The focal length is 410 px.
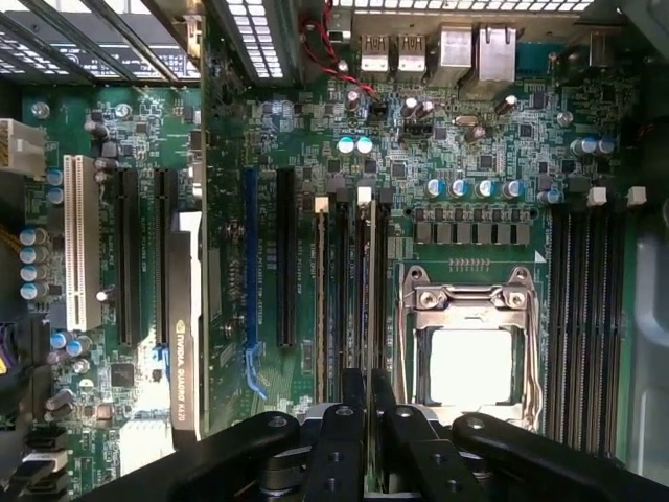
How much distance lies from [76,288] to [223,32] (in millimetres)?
137

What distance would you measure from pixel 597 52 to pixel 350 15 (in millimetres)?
117

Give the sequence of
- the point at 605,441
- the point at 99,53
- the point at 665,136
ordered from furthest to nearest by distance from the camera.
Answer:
the point at 605,441 → the point at 665,136 → the point at 99,53

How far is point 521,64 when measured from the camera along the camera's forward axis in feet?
0.672

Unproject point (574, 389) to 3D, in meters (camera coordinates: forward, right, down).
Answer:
(0.219, 0.129, 0.072)

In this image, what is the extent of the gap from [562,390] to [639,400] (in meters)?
0.039

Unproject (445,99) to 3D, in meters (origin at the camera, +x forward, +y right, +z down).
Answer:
(0.212, 0.058, -0.081)

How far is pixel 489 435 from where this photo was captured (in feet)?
0.315

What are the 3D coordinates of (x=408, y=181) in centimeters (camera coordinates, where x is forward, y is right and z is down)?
(21.4, 3.9, -3.9)

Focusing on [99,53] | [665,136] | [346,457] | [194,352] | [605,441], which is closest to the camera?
[346,457]

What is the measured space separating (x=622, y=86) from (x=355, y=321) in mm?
188

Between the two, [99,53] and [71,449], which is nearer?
[99,53]

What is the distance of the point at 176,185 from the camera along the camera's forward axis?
210 mm

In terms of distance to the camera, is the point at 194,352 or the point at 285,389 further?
the point at 285,389

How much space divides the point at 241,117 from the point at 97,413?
0.171 meters

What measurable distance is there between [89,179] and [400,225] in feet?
0.514

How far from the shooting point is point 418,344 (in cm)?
21.3

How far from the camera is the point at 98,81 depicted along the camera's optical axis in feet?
0.673

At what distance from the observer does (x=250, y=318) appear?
21.0 cm

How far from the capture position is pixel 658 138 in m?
0.203

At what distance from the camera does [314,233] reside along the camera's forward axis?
21.4 cm

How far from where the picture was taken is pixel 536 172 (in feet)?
0.706
